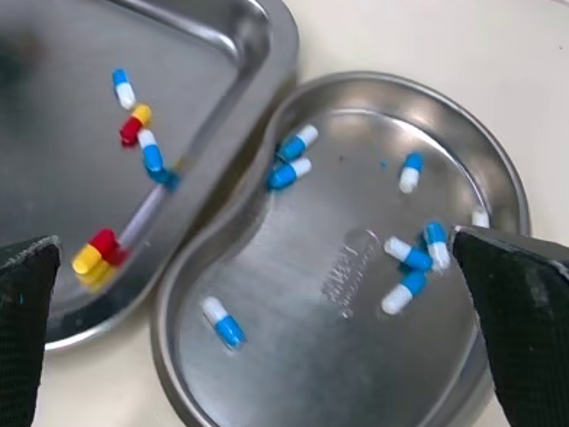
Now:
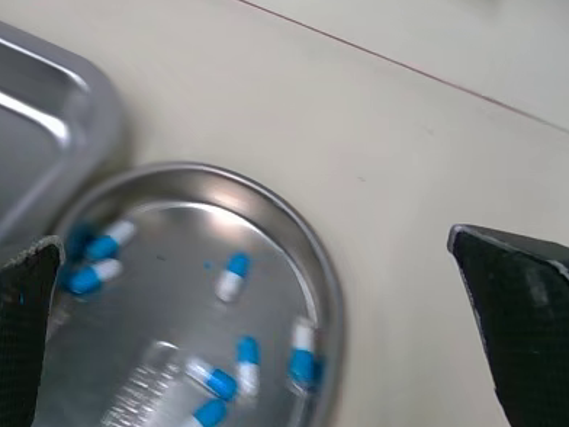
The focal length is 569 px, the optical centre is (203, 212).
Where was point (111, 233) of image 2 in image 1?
[300, 135]
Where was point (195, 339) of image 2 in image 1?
[385, 224]
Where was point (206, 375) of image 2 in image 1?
[406, 251]
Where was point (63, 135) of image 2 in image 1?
[237, 52]
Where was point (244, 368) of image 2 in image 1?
[434, 246]
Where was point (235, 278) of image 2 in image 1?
[413, 172]
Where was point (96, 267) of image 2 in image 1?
[293, 165]
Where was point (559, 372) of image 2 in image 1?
on the gripper
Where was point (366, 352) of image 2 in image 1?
[534, 233]
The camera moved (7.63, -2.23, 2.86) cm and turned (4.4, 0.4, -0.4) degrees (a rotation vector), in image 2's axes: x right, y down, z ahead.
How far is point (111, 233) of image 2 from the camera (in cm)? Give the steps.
In image 1: (300, 135)
Lens distortion: small
Corrected for the turn = (300, 135) rotated by (-4.4, -0.4, 0.4) degrees = (296, 180)
Shift in x = 296 − 111 = 185 px
Pixels from centre = 296 − 203 = 93 px
Depth = (focal length × move right − pixels from centre × move ahead) / shift = (569 × 7.63 − 93 × 2.86) / 185 = (4341.47 − 265.98) / 185 = 4075.49 / 185 = 22.0 cm
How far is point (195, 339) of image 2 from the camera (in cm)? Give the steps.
In image 1: (385, 224)
Lens distortion: small
Corrected for the turn = (385, 224) rotated by (-4.4, -0.4, 0.4) degrees = (381, 269)
Shift in x = 381 − 195 = 186 px
Pixels from centre = 381 − 203 = 178 px
Depth = (focal length × move right − pixels from centre × move ahead) / shift = (569 × 7.63 − 178 × 2.86) / 186 = (4341.47 − 509.08) / 186 = 3832.39 / 186 = 20.6 cm
